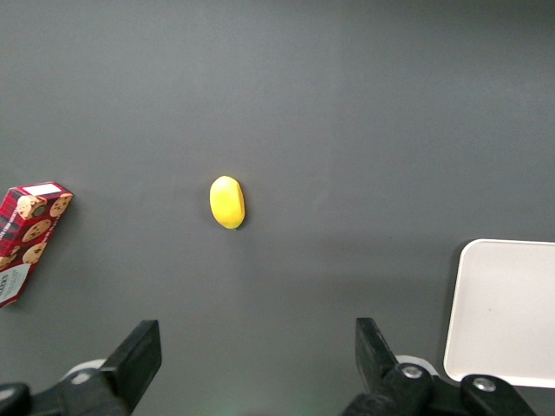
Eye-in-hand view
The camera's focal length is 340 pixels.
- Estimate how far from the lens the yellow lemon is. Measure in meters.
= 0.532
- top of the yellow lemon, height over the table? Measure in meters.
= 0.033
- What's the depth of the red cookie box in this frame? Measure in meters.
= 0.495
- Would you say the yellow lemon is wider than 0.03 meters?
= yep
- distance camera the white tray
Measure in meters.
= 0.589
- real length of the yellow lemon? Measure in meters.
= 0.085
